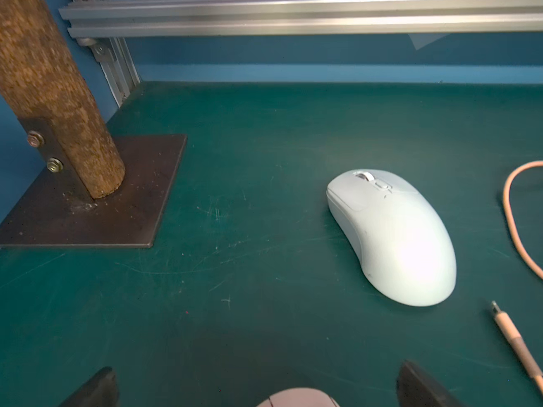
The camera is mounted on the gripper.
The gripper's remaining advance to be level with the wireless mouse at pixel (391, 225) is 101 mm.
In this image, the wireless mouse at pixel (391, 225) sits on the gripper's right.
